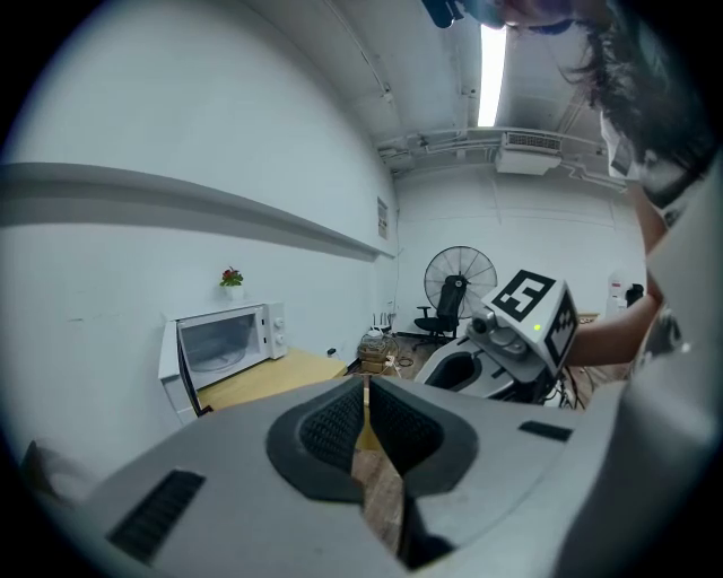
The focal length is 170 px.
Find a microwave and give the pixel. (232, 338)
Tell me how far it is between point (447, 246) and point (306, 228). Spell it out. Two hundred thirty-eight centimetres
Distance of point (421, 339) from the lens? Spell it out. Two hundred eighty-three centimetres
